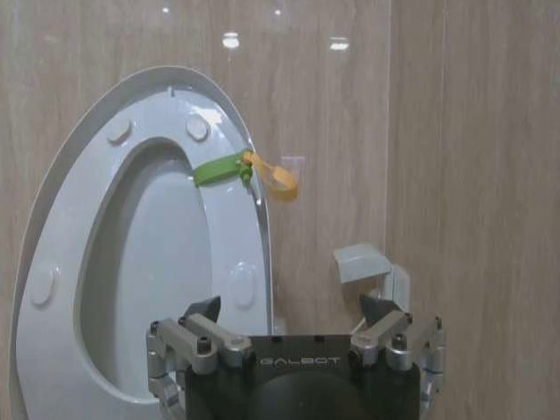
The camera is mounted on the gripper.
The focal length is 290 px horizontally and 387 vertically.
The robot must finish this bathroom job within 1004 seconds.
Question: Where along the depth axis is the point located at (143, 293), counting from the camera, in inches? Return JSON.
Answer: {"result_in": 18.6}

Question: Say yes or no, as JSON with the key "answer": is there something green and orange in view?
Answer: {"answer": "yes"}

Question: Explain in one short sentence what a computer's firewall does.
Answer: A firewall monitors network traffic and blocks connections that its rules don't allow.

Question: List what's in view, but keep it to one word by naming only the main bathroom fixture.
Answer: Toilet

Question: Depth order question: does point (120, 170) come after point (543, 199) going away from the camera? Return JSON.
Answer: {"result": true}

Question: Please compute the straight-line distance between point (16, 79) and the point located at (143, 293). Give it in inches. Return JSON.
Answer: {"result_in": 24.2}

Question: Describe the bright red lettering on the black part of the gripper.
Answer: The lettering on the black part of the gripper is pale, not bright red.

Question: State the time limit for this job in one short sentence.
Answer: The time limit for this job is 1004 seconds.

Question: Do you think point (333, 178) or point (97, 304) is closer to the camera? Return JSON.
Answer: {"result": "point (97, 304)"}

